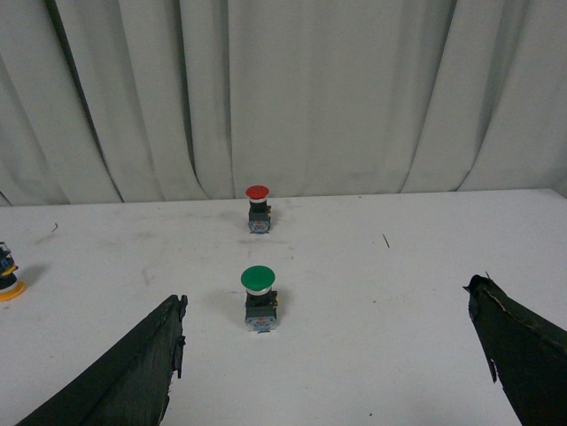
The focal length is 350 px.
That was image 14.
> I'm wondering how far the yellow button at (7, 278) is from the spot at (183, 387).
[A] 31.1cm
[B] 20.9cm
A
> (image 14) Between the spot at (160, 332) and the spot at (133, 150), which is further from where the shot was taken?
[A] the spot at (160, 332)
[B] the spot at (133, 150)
B
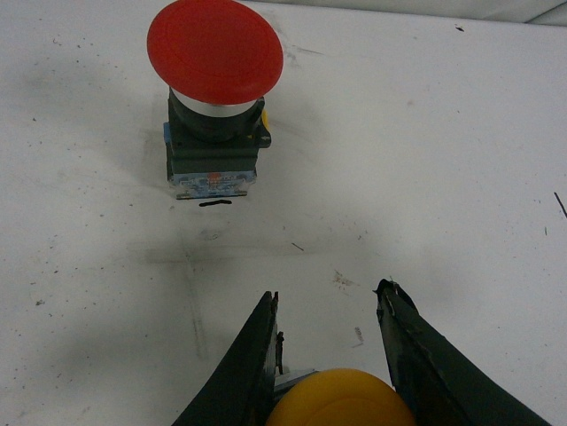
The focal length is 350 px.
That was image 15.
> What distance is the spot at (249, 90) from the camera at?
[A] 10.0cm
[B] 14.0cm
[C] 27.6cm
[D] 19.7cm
A
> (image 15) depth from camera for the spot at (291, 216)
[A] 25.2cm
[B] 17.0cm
B
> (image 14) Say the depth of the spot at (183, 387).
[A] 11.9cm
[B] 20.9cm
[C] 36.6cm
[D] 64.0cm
C
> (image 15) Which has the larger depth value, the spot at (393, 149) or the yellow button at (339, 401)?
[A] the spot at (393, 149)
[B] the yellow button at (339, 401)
A
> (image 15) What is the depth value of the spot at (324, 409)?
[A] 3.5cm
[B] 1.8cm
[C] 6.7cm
C
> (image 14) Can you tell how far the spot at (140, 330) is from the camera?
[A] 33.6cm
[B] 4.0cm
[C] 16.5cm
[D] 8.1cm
D
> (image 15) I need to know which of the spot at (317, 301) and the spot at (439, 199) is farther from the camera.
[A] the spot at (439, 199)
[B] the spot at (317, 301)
A
